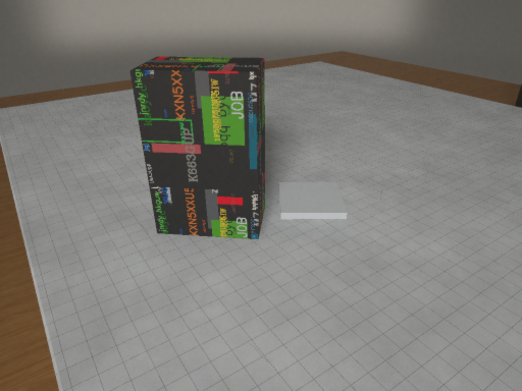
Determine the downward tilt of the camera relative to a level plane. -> ~29°
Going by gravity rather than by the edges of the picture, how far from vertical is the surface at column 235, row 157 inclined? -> ~0°
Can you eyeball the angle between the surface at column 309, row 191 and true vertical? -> ~90°
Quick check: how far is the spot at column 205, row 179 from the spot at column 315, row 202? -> ~13 centimetres
